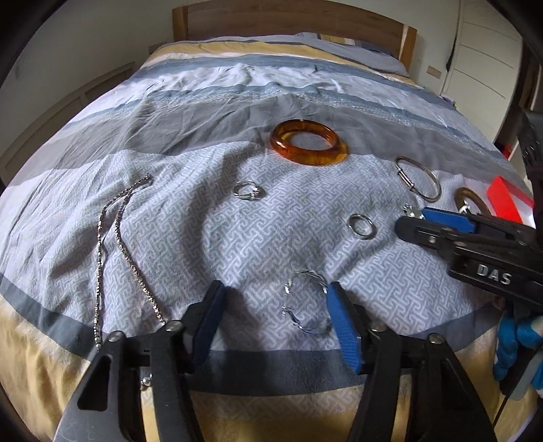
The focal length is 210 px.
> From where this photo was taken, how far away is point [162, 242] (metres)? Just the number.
0.120
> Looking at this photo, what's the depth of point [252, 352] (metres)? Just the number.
0.090
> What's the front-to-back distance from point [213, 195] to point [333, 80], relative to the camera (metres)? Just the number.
0.309
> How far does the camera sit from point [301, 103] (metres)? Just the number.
0.273
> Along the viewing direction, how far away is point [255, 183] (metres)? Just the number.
0.159
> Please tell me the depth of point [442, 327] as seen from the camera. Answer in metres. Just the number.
0.093
